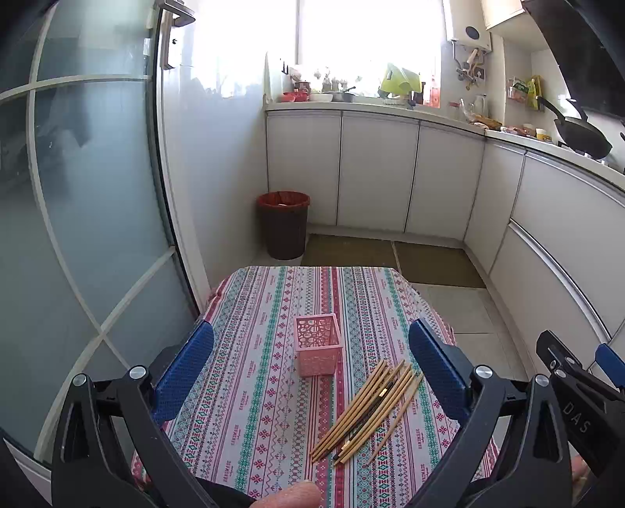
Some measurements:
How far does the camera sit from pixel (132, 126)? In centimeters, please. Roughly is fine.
29
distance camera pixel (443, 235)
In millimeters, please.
1312
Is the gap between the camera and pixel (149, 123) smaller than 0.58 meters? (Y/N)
Y
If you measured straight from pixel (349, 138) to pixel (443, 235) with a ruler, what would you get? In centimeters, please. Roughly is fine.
80
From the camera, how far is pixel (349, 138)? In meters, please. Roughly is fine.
1.12
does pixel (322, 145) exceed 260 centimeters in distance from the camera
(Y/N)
N
